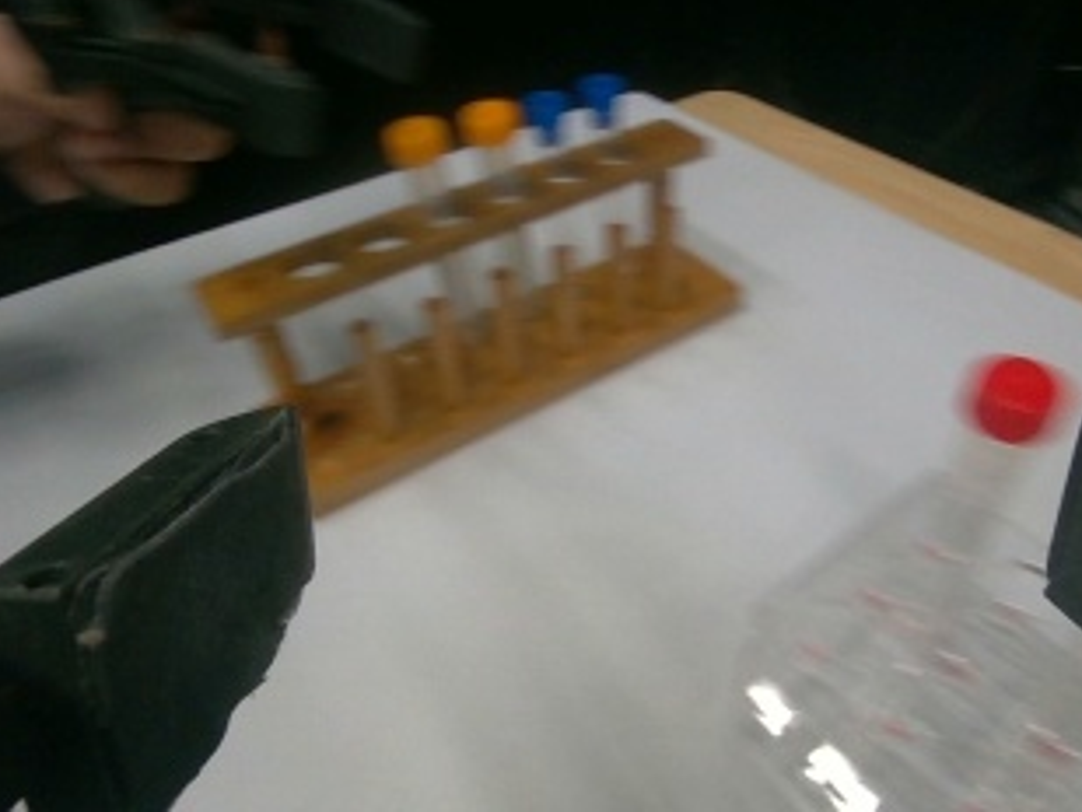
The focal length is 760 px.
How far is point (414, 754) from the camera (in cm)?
24.2
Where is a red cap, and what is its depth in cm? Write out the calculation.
Location: (1017, 386)
Endpoints: (1015, 358), (1015, 442)
Size in pixels = 442 − 358 = 84 px
Real size ≈ 2.0 cm
Depth = focal length × real size ÷ size in pixels = 760 × 2.0 ÷ 84 = 18.1 cm
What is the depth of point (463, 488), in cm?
32.5
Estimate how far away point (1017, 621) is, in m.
0.19
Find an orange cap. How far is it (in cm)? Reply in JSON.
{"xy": [414, 138], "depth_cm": 29.4}
